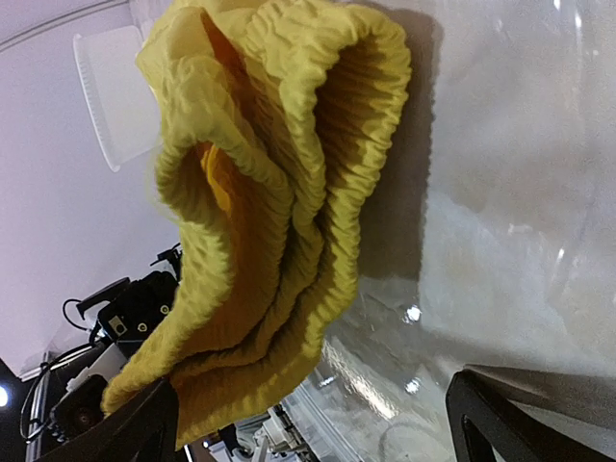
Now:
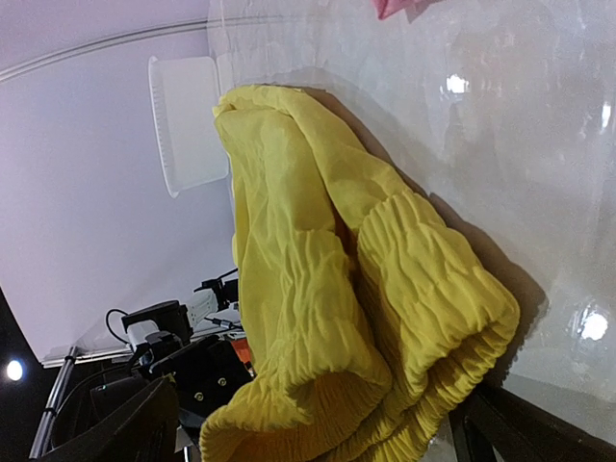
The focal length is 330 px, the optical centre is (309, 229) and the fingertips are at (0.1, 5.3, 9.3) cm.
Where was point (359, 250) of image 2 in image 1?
[246, 59]
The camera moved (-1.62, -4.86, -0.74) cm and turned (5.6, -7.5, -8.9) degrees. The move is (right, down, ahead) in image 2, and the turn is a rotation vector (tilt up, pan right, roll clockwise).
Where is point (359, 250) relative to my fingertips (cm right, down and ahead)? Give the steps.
Same point in image 1: (246, 59)
Lens distortion: too large to triangulate
Estimated depth ≈ 9.9 cm
Right of the camera = (x − centre x) × depth / focal length = (359 − 309) × 9.9 / 330 = 1.5 cm
Down from the camera = (y − centre y) × depth / focal length = (250 − 229) × 9.9 / 330 = 0.6 cm
Offset = (right, down, depth) − fingertips = (1.5, 0.6, 9.9) − (0.1, 5.3, 9.3) = (1.4, -4.7, 0.6) cm
If I closed now, would that point be between the fingertips? no
